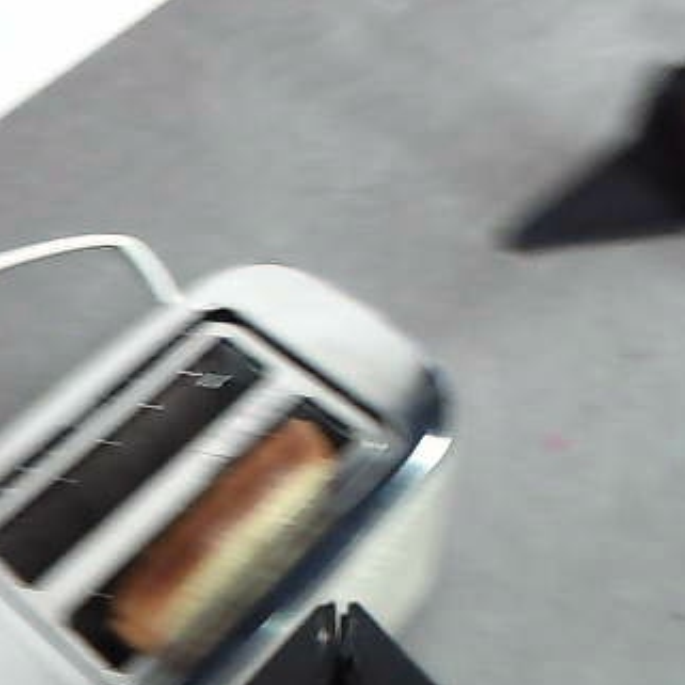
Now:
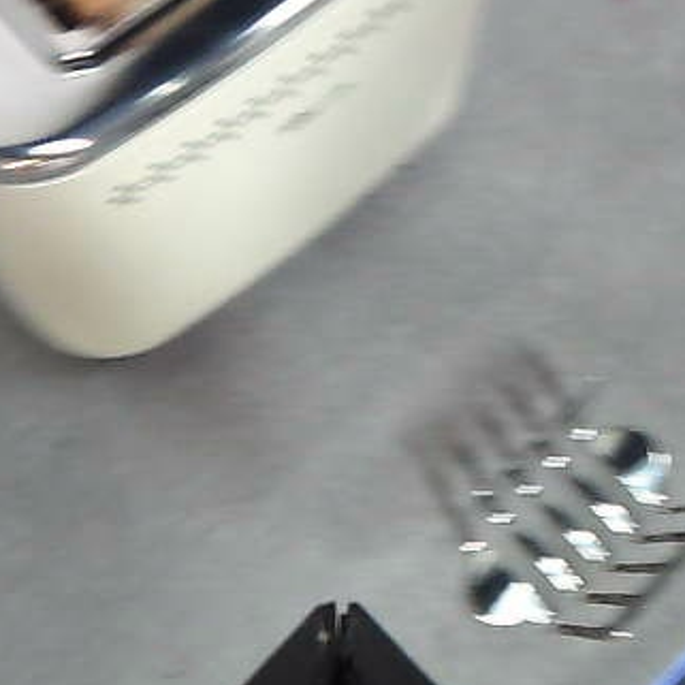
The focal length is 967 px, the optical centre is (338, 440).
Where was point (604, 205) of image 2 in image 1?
[576, 632]
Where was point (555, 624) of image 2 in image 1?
out of view
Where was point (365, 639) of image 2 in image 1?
on the gripper
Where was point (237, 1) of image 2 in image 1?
[251, 620]
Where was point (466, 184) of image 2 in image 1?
[453, 631]
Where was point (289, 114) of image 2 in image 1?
hidden
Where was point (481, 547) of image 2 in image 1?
out of view
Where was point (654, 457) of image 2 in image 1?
out of view
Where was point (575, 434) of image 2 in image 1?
out of view
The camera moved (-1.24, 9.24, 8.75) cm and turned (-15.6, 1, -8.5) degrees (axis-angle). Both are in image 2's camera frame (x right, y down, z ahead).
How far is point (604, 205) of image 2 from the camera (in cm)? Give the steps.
In image 1: (576, 632)
Lens distortion: small
With the camera's turn undone = (576, 632) rotated by (15.6, -1, 8.5) degrees = (543, 398)
Parallax in y = 398 - 205 = 193 px
Pixels from centre = 398 - 440 = -42 px
Depth = (focal length * move down - pixels from centre * move ahead) / parallax = (967 * 9.24 - (-42) * 8.75) / 193 = (8935.08 - (-367.5)) / 193 = 9302.58 / 193 = 48.2 cm
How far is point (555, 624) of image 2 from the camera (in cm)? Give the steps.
In image 1: out of view, so can't triangulate
Depth ≈ 43.1 cm
